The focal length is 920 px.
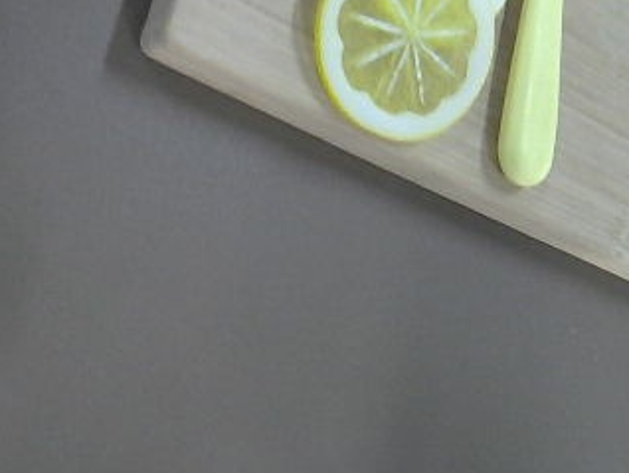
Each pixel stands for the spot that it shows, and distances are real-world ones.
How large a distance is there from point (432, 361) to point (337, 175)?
0.07 metres

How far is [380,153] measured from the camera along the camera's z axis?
0.928 feet

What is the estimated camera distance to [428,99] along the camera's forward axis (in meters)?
0.28

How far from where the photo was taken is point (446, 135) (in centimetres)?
29.4

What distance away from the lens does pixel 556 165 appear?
329 mm

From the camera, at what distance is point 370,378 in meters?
0.30

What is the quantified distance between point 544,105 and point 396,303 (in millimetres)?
82

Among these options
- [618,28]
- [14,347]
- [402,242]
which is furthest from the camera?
[618,28]

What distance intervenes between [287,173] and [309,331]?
5.0cm

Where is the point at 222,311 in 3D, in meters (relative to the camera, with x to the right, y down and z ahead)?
(-0.027, 0.022, 0.274)

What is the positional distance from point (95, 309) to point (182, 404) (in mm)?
39

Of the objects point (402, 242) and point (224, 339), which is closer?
point (224, 339)

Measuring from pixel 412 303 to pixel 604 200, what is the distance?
0.276 ft

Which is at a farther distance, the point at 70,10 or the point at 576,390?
the point at 576,390

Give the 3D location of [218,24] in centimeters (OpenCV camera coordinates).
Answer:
(-2.7, -5.9, 25.7)

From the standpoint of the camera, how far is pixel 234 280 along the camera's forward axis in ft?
0.91

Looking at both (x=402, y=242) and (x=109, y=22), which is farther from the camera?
(x=402, y=242)

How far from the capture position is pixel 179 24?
251mm

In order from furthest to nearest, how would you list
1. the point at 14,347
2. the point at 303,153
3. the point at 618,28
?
the point at 618,28, the point at 303,153, the point at 14,347

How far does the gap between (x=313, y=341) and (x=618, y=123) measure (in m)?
0.14

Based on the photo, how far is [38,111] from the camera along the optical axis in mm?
245

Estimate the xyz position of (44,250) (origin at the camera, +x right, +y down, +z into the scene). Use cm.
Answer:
(-7.3, 0.4, 24.4)

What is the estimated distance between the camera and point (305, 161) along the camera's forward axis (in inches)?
11.48
